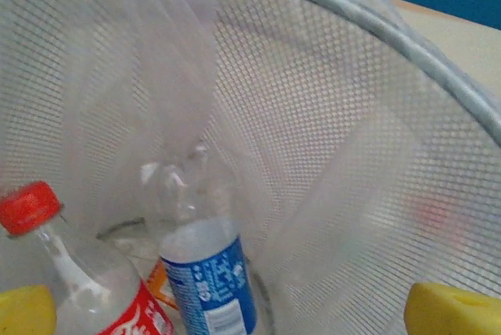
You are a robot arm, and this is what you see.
Hand placement for shoving the red-label bottle seen at (110,320) toward the gripper: right or left side of it, from the camera's view?
(A) left
(B) right
A
Of the red-label bottle seen at (110,320) and the blue-label bottle seen at (209,293), how many sit further right in the photo than the blue-label bottle seen at (209,293): none or one?
(A) one
(B) none
B
